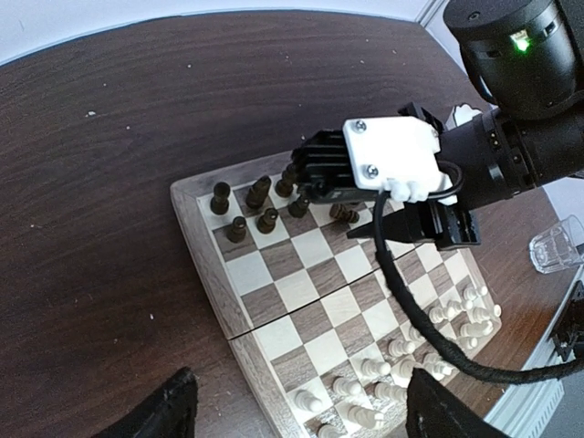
point <553, 89> vs point <182, 140> nearer	point <553, 89>
real distance point <182, 140> to point <553, 89>	31.5 centimetres
point <201, 154> distance from point <377, 356>	26.1 centimetres
point <377, 356> camera range	25.2 centimetres
point <476, 176> ↔ point <455, 371> distance	21.8 centimetres
